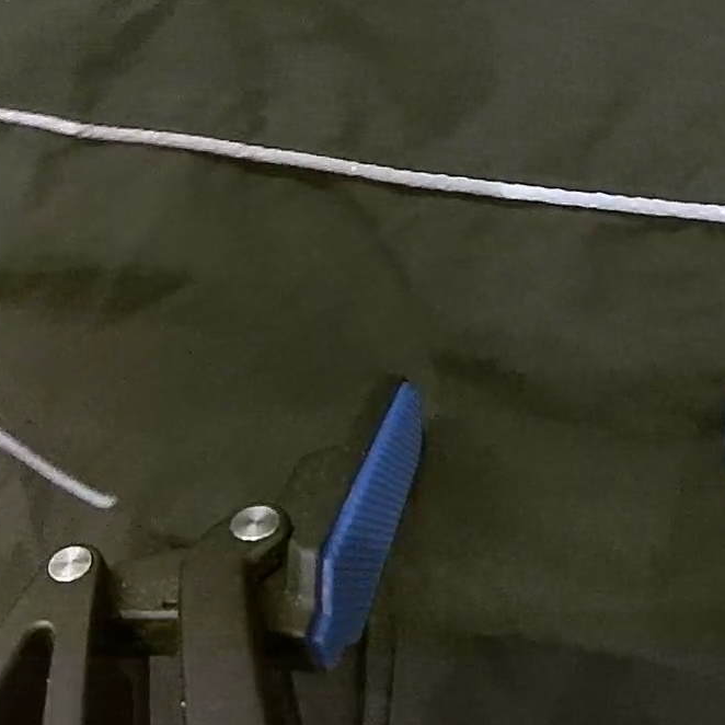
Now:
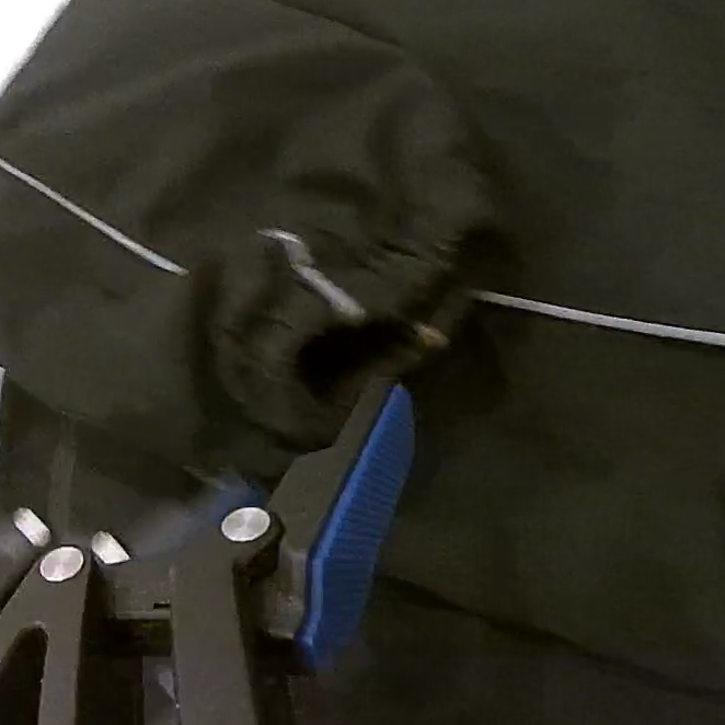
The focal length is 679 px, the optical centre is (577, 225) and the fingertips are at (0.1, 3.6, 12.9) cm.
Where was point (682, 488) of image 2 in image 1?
[696, 422]
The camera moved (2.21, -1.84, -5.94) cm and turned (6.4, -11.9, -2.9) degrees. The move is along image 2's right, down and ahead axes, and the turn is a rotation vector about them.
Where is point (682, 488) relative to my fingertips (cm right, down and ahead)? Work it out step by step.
Match in image 1: (696, 422)
Lens distortion: large, but it mostly cancels out here
Without the rotation = (696, 422) rotated by (-6.4, 11.9, 2.9) degrees = (844, 533)
Disparity in x = 844 - 682 = 162 px
Pixels from centre = 844 - 577 = 267 px
Depth = (focal length * move right - pixels from centre * move ahead) / disparity = (679 * 2.21 - 267 * (-5.94)) / 162 = (1500.59 - (-1585.98)) / 162 = 3086.57 / 162 = 19.1 cm
Right of the camera ≈ 3.2 cm
Down from the camera ≈ 7.9 cm
From the fingertips = (right, down, depth) - fingertips = (3.2, 7.9, 19.1) - (0.1, 3.6, 12.9) = (3.1, 4.3, 6.2) cm
Would closing now pinch that exact spot? no
